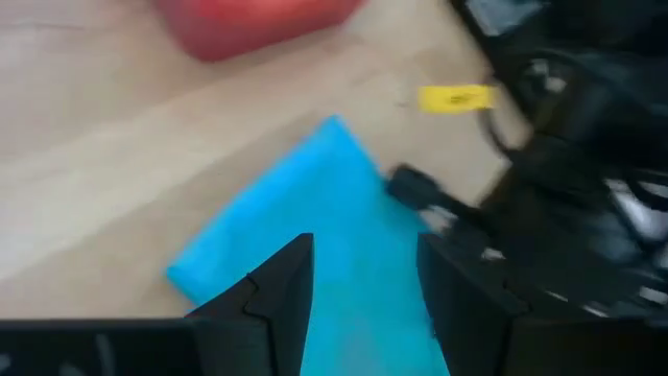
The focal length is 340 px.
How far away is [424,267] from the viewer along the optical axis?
0.10 m

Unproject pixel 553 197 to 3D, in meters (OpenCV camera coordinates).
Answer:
(0.124, 0.004, 0.191)

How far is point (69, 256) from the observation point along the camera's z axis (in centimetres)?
15.8

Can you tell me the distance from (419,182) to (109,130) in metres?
0.18

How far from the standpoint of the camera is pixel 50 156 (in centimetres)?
16.6

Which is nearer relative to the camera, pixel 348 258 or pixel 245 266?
pixel 245 266

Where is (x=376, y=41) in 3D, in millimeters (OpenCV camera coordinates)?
(38, -145, 326)

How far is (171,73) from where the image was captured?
210 millimetres

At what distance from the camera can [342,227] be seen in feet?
0.77

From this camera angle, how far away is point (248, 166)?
0.22m

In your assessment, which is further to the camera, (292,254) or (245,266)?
(245,266)

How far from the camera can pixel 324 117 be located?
264mm

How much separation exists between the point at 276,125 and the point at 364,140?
0.08 meters

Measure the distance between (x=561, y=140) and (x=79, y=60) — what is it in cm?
27.6

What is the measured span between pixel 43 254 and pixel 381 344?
0.20 m

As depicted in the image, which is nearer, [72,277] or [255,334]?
[255,334]

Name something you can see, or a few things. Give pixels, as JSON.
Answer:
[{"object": "small yellow tag", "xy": [456, 99]}]

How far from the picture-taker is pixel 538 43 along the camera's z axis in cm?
40.0
